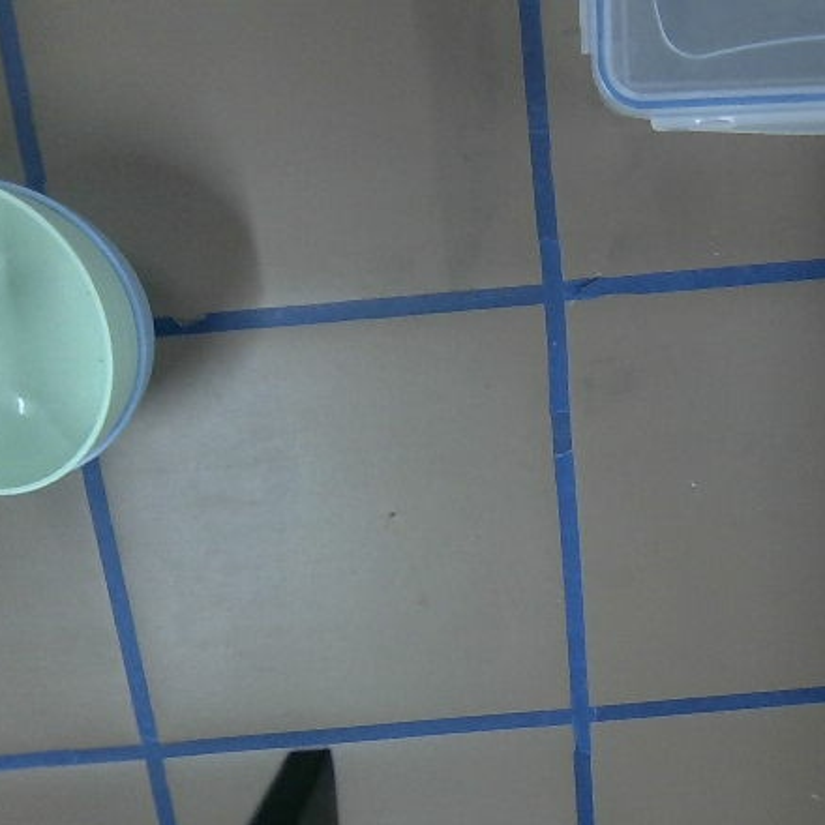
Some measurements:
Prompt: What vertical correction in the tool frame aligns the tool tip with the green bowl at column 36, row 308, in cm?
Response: 9.7 centimeters up.

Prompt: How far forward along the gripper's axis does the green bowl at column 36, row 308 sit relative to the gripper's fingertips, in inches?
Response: About 10.7 inches.

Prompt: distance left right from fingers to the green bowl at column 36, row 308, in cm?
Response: 25.2 centimeters to the left.

